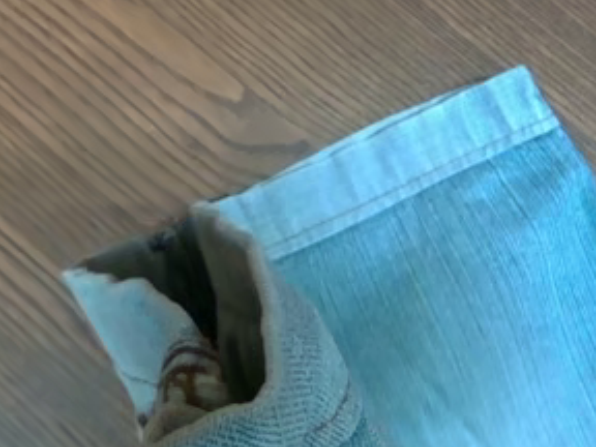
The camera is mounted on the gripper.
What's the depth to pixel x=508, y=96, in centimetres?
Somewhere near 34.2 cm.
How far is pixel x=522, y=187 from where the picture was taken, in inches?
I'd estimate 13.2 in.
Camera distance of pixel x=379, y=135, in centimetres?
Roughly 33.2 cm.
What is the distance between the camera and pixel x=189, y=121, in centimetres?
It's roughly 32.3 cm from the lens.
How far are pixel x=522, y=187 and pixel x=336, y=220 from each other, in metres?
My estimate is 0.092 m.
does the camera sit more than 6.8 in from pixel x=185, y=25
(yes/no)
Yes.
